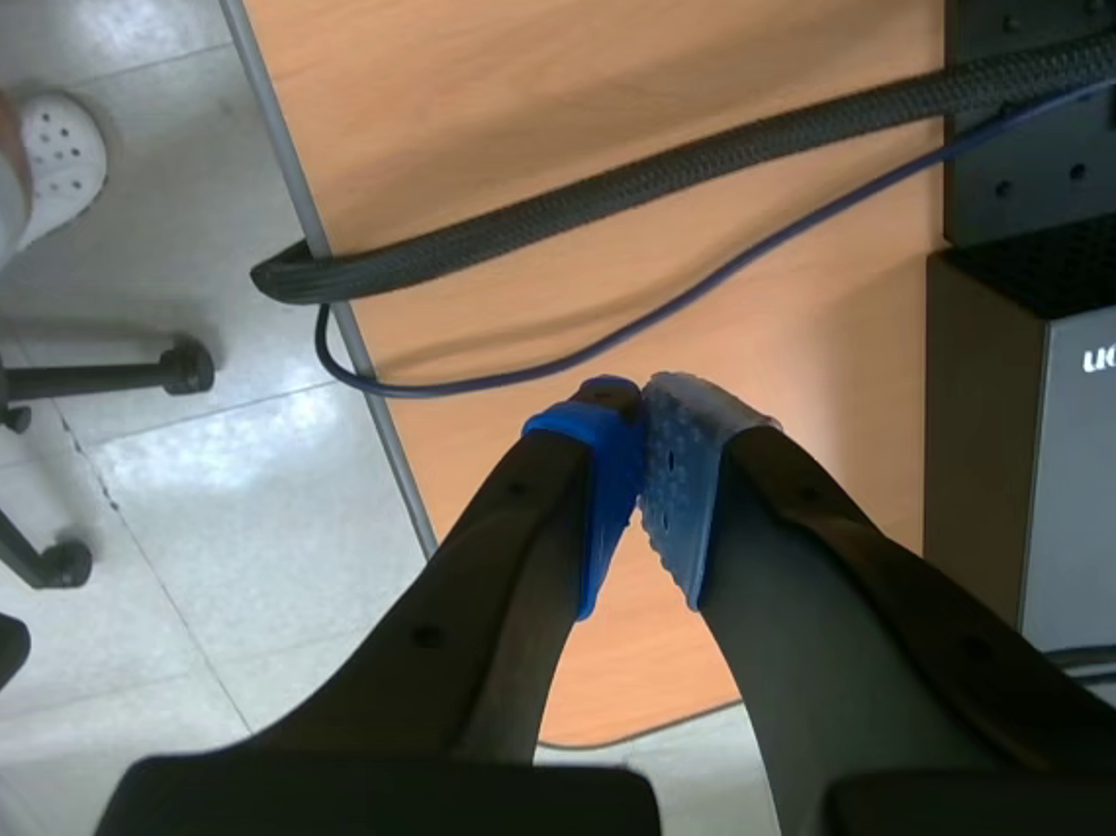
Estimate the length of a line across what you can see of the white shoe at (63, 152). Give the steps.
Actual span ~ 14.2 cm
Edges: (62, 226), (64, 97)
Apparent span = sqrt((64 - 62)**2 + (226 - 97)**2) = 129 px
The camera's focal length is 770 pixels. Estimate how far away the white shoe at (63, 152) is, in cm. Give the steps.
Distance = focal length * actual span / apparent span = 770 * 14.2 / 129 = 84.8 cm
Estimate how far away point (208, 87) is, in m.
0.86
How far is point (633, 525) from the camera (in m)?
0.35
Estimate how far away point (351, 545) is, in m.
1.13
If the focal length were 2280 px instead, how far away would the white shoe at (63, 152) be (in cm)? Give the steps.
Distance = focal length * actual span / apparent span = 2280 * 14.2 / 129 = 251.0 cm
